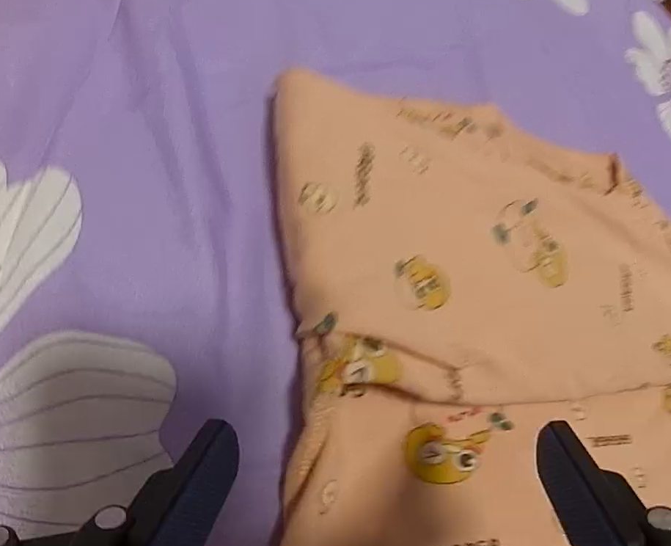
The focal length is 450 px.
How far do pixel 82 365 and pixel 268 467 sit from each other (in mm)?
72

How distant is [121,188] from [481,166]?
171mm

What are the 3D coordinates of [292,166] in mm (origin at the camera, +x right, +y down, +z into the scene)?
(-17, -41, 172)

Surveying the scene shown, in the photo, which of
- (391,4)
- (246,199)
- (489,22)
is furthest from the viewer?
(489,22)

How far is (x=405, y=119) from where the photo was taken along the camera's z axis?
0.210m

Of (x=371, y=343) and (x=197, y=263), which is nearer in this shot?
(x=371, y=343)

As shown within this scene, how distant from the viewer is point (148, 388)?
0.138 m

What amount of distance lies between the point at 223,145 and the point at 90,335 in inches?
3.87

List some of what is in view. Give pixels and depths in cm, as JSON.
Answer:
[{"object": "bed", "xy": [83, 84], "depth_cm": 18.0}, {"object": "garment", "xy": [501, 299], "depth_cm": 19.3}]

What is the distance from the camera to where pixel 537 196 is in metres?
0.226

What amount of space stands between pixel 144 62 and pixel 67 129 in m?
0.054

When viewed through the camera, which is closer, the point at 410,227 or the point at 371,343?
the point at 371,343

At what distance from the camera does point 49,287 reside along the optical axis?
13.9 centimetres

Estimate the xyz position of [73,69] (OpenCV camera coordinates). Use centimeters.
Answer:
(-13.4, -10.3, 18.1)

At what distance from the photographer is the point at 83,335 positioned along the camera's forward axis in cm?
13.6

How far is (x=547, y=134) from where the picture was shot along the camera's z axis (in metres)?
0.282

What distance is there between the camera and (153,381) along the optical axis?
0.140 m

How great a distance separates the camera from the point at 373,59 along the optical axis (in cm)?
25.2
